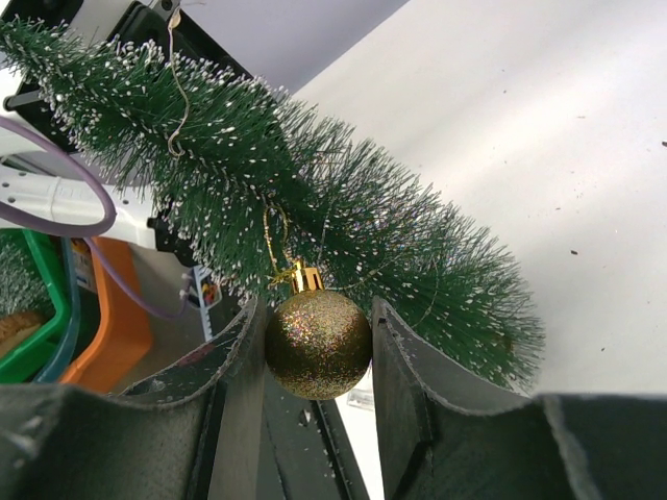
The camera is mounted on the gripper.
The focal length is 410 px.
Operator: Estimate, in the real 3D scene, the distance from the point at (491, 91) to the point at (118, 358).
Options: 0.604 metres | 0.397 metres
Robot: 0.604 metres
Operator: What's the camera depth reading for the point at (431, 73)?
Options: 0.355 metres | 0.883 metres | 1.393 metres | 0.560 metres
Robot: 0.560 metres
Operator: Could you figure out which of the point at (365, 206) and the point at (293, 353) is farther away?
Options: the point at (293, 353) | the point at (365, 206)
Robot: the point at (365, 206)
Operator: What is the depth value of the point at (516, 170)?
Options: 0.115 metres | 0.444 metres | 0.283 metres | 0.180 metres
Robot: 0.444 metres
